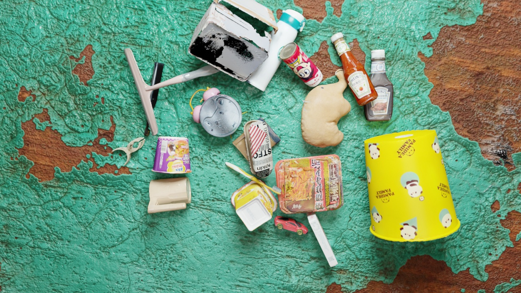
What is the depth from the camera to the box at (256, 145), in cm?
105.0
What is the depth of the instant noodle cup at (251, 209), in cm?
106.6
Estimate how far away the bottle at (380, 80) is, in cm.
104.3
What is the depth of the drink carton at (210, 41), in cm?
101.7
